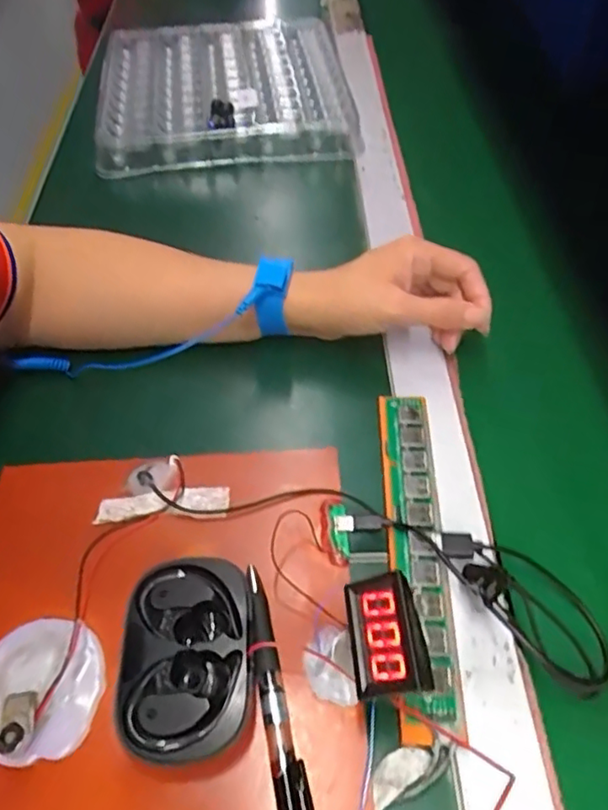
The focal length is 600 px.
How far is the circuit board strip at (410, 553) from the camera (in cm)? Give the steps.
Opposite edges: (401, 397), (426, 745)
Real span: about 19.0 cm
Span in the image = sqrt((426 - 401)^2 + (745 - 397)^2) = 349 px
Depth = focal length * real span / span in the image = 600 * 19.0 / 349 = 32.7 cm
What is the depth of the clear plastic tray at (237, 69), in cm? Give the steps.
Opposite edges: (96, 107), (348, 86)
Real span: about 26.1 cm
Span in the image = sqrt((348 - 96)^2 + (107 - 86)^2) = 253 px
Depth = focal length * real span / span in the image = 600 * 26.1 / 253 = 61.9 cm
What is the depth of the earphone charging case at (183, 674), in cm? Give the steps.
Opposite edges: (183, 559), (183, 763)
Real span: about 9.6 cm
Span in the image = 763 - 559 = 204 px
Depth = focal length * real span / span in the image = 600 * 9.6 / 204 = 28.2 cm
